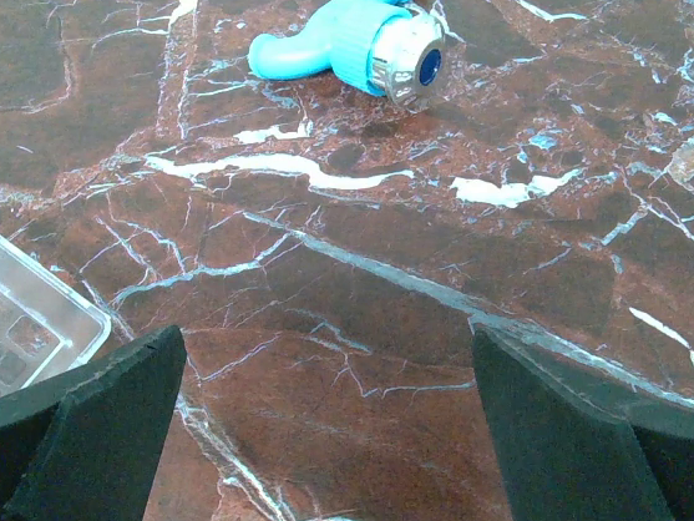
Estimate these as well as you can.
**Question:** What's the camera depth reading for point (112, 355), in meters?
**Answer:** It's roughly 0.113 m from the lens.

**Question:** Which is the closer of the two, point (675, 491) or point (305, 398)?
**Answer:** Point (675, 491) is in front.

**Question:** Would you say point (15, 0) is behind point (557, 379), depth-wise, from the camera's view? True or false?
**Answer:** true

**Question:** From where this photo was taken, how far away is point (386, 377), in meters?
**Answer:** I'd estimate 0.178 m.

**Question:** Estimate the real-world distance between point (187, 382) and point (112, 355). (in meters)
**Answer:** My estimate is 0.071 m.

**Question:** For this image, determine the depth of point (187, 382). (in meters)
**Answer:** Somewhere near 0.180 m.

